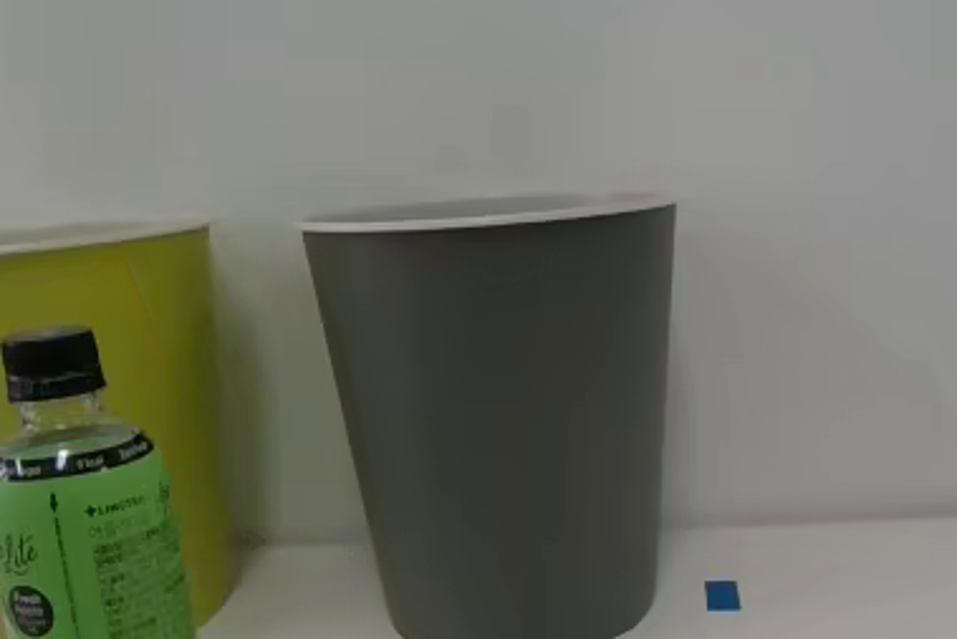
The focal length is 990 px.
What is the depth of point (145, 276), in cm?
49.6
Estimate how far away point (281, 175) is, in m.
0.619
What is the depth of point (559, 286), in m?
0.447
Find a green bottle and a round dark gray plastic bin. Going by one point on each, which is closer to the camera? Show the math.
Green bottle: at (79, 531), depth: about 33.3 cm
Round dark gray plastic bin: at (503, 412), depth: about 46.5 cm
Comparison: 33.3 < 46.5
Closer: green bottle
